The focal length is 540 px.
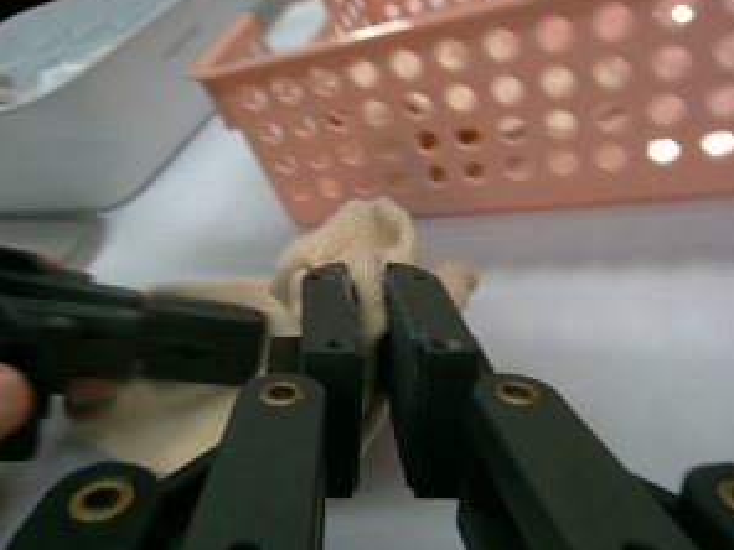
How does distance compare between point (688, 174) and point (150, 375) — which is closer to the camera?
point (150, 375)

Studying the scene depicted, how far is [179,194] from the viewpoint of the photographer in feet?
1.022

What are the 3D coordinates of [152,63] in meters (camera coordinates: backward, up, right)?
(-0.322, 0.131, -0.132)

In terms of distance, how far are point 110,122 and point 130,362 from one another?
0.207 meters

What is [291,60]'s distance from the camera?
182mm

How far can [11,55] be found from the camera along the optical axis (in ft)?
1.688

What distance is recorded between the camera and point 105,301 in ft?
0.546

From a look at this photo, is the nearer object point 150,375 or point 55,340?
point 55,340

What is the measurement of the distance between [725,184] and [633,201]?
1.05 inches

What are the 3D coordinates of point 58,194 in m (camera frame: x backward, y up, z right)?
(-0.318, 0.050, -0.191)

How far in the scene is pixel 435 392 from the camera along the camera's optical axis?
0.256ft

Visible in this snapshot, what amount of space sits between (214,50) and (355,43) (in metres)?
0.074

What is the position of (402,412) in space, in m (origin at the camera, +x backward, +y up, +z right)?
(-0.086, -0.022, 0.006)

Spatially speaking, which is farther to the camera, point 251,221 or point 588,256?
point 251,221

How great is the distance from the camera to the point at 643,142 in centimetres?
18.0

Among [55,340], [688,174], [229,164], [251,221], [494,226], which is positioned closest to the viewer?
[55,340]

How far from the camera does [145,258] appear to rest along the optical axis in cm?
27.1

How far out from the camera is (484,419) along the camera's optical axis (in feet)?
0.229

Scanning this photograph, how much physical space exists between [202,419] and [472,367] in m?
0.120

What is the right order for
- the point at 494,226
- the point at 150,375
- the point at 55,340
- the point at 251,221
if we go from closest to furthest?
1. the point at 55,340
2. the point at 150,375
3. the point at 494,226
4. the point at 251,221

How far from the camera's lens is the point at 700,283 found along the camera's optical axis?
0.169m

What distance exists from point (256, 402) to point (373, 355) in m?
0.037

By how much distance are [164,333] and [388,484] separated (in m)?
0.078
